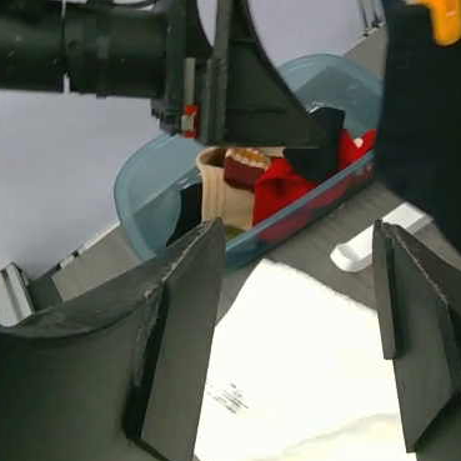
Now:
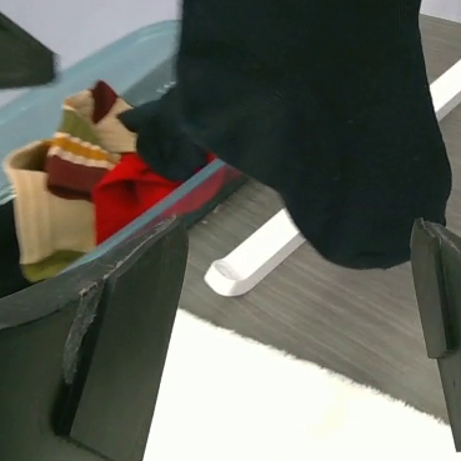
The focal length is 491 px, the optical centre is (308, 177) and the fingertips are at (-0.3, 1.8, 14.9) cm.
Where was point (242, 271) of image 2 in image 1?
[361, 253]
